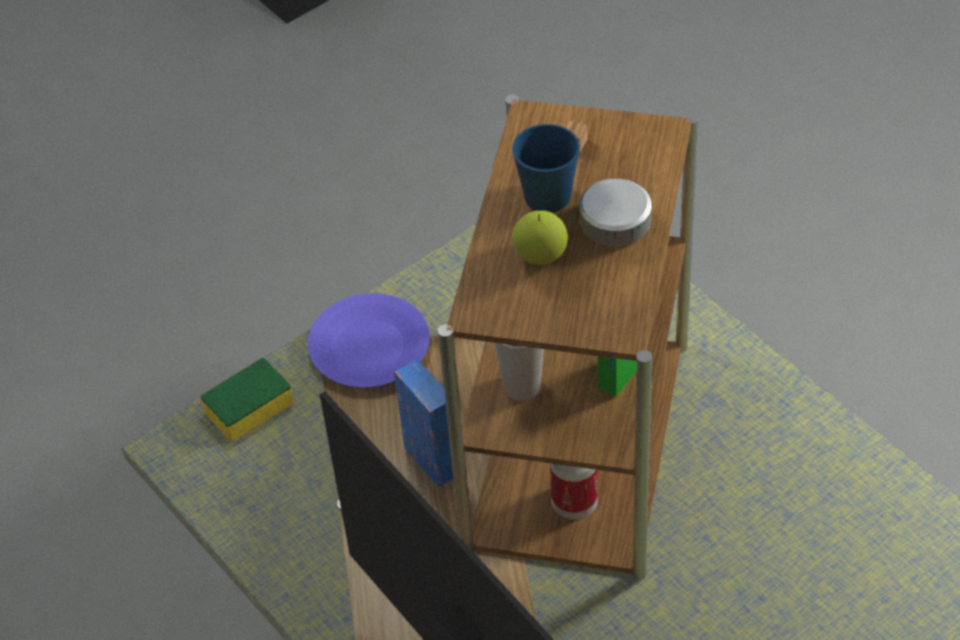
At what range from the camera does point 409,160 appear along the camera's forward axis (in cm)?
389.9

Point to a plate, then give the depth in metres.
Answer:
(367,339), 2.756 metres

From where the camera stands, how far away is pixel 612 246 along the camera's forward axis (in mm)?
2243

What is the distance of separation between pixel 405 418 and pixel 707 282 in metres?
1.225

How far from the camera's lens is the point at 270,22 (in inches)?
165.49

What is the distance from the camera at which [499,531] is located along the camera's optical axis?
251.8 cm

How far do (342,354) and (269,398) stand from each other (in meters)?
0.145

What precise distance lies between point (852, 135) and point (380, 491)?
2.021 m

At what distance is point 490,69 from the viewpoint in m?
4.066

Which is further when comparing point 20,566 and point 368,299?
point 20,566

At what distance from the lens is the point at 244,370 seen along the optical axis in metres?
2.684

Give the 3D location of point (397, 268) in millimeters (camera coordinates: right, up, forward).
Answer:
(-161, 101, 3706)

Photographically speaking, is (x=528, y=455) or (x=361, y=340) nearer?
(x=528, y=455)

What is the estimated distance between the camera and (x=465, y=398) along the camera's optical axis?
8.795ft

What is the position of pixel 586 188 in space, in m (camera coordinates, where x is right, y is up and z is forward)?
(0.130, 0.160, 2.307)

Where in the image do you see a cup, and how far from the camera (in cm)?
(546,165), 230.1 cm

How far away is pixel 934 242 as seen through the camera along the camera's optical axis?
3678 mm

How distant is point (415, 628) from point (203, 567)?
103.5cm

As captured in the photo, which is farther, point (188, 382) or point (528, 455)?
point (188, 382)
